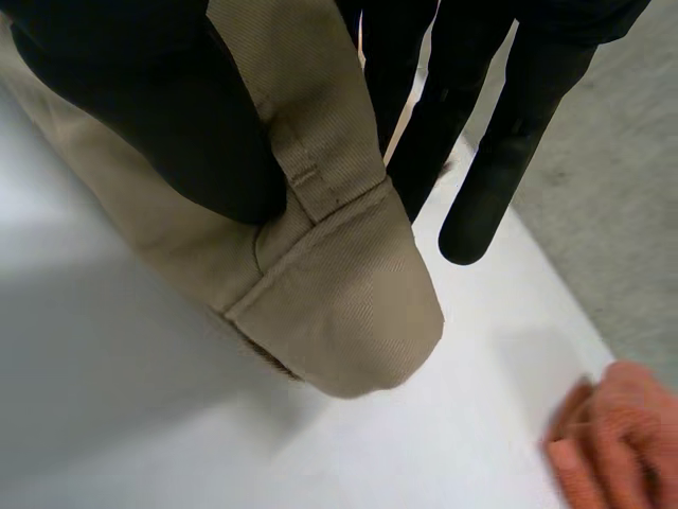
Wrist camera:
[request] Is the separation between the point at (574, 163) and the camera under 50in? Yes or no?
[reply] Yes.
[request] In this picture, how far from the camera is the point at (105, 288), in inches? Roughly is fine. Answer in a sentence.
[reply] The point at (105, 288) sits about 5in away.
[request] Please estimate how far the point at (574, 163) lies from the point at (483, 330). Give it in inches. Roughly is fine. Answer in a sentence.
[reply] I'd say 15in.
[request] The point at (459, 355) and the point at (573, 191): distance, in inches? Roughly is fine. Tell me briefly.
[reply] Somewhere around 17in.
